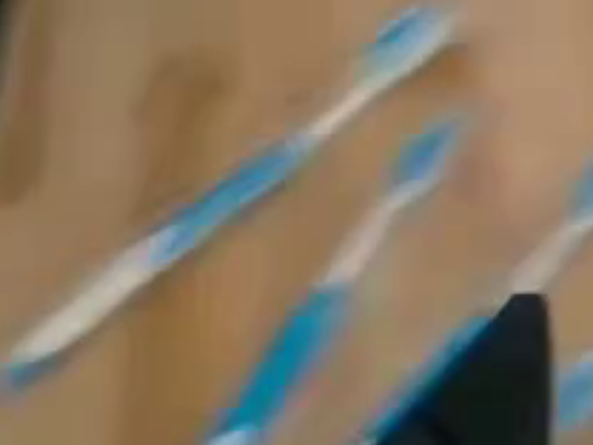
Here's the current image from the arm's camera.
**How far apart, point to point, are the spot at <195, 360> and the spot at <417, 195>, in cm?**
8.3 centimetres

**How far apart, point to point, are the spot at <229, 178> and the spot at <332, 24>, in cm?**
7.1 centimetres

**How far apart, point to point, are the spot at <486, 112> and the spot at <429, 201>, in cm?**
3.7 centimetres

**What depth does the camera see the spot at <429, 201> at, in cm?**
29.0 centimetres

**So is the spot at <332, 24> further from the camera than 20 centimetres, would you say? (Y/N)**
Y

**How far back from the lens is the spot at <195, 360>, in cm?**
29.3 centimetres

